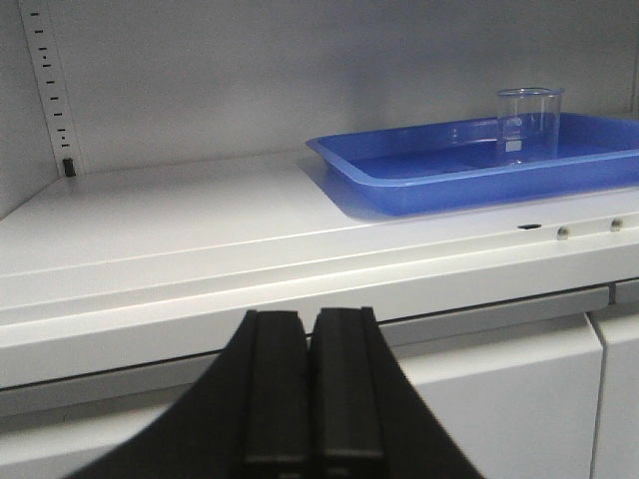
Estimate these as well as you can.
Of pixel <159, 382> and pixel <619, 421>, which has the smaller depth? Reply in plain English. -> Pixel <159, 382> is nearer the lens.
How far back from the lens is pixel <427, 447> (inches)? Reply in plain English. -> 2.8 inches, roughly.
I'd like the distance from the camera to pixel <241, 333>. Measure in inches. Reply in plain English. -> Its depth is about 4.0 inches.
